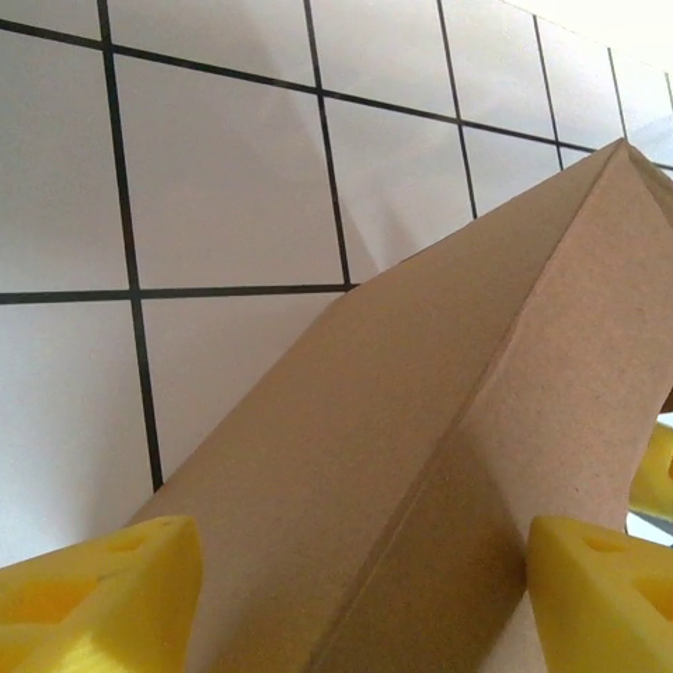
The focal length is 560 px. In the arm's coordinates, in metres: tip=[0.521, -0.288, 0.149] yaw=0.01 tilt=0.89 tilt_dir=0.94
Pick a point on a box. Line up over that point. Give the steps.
Box: pixel (481, 391)
Going straight down, the gripper lands at: (360, 541)
Error right in the picture: about 0.016 m
Error up in the picture: about 0.026 m
Picture right, in the arm's axes = (cos(yaw), sin(yaw)) = (cos(0.01), sin(0.01)) = (1.000, 0.010)
Picture up, in the arm's axes = (-sin(yaw), cos(yaw)) = (-0.010, 1.000)
Move = error right * picture right + error up * picture up = 0.016 * (1.000, 0.010) + 0.026 * (-0.010, 1.000) = (0.016, 0.026) m
New position = tip + move = (0.521, -0.288) + (0.016, 0.026) = (0.537, -0.262) m
Length of the move = sqrt(0.016^2 + 0.026^2) = 0.031 m
Already lined up (within 0.02 m)? 0.031 >= 0.02, so no
